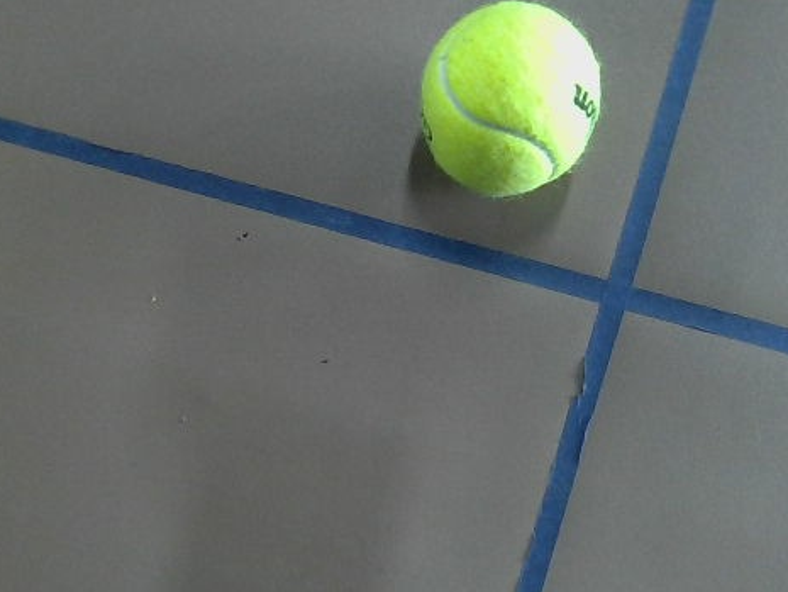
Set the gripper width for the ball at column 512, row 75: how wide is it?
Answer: 2.5 inches
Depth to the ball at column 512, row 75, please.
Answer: 10.4 inches
